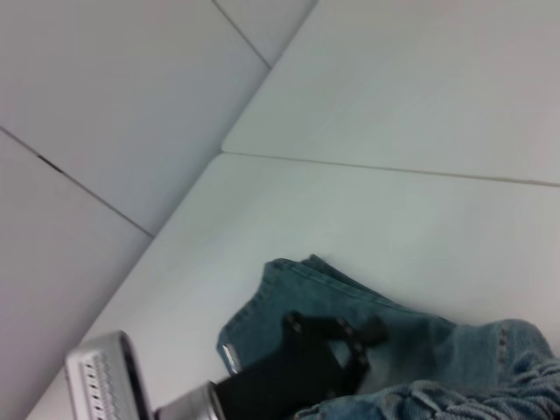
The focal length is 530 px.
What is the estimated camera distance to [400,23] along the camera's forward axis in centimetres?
81.1

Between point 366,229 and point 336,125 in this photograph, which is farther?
point 336,125

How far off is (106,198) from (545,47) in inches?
26.05

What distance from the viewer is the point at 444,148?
59.7cm

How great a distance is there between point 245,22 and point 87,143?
1.158ft

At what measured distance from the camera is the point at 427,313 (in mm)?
478

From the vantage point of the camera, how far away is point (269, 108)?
927 millimetres

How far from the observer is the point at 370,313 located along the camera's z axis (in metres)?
0.514

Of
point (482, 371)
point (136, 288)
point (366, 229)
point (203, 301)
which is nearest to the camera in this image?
point (482, 371)

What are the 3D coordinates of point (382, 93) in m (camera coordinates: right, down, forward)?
(0.135, -0.164, 0.736)

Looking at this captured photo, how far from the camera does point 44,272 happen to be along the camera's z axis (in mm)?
833

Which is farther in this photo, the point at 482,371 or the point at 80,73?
the point at 80,73

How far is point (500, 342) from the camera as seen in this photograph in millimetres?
398

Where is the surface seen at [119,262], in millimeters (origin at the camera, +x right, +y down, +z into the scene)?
(-284, 88, 909)

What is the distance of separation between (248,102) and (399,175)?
0.452m

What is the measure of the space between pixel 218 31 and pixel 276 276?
0.502m

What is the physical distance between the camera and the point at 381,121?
0.700 meters

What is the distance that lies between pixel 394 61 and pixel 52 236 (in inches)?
22.82

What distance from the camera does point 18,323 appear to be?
0.824 m

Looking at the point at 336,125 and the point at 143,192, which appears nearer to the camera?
the point at 336,125

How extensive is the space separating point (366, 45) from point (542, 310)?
1.765 ft

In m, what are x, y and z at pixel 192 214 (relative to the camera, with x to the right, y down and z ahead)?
(-0.157, 0.005, 0.888)

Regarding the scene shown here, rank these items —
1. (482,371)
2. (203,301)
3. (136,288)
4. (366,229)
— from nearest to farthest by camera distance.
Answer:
(482,371), (366,229), (203,301), (136,288)
